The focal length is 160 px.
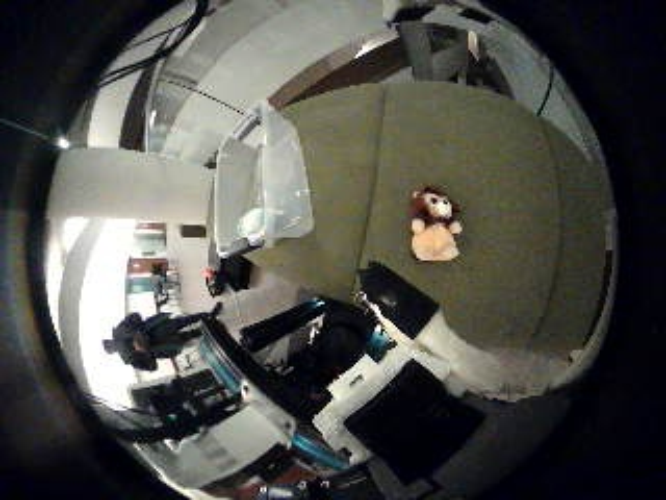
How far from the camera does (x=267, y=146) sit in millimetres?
306

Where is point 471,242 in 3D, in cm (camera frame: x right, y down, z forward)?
(31.1, -0.8, 27.3)

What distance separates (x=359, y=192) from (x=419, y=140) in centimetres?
21.4

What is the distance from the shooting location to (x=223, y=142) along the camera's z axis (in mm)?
459

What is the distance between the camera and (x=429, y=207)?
0.25m

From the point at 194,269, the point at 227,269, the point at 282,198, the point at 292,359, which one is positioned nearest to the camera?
the point at 282,198

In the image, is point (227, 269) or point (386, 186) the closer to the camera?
point (386, 186)

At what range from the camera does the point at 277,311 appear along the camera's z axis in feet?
4.04

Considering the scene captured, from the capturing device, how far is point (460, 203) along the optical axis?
0.924ft

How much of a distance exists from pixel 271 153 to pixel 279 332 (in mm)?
439

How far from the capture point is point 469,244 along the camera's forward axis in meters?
0.28

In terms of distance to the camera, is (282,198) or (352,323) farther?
(352,323)

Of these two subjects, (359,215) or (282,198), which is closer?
(282,198)

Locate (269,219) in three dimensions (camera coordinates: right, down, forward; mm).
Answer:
(-121, -52, 292)

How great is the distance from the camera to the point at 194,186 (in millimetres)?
993

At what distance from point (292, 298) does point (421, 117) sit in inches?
49.16

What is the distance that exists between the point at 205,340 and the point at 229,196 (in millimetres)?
489

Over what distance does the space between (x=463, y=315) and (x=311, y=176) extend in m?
0.57

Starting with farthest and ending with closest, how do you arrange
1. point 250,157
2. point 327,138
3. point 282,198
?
point 250,157, point 327,138, point 282,198

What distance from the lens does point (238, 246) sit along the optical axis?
34.3cm

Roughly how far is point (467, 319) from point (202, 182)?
178.1 centimetres

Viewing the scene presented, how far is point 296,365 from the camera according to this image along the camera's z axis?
0.50 metres

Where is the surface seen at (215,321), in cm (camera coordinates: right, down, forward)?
(-32.4, 21.2, 34.7)
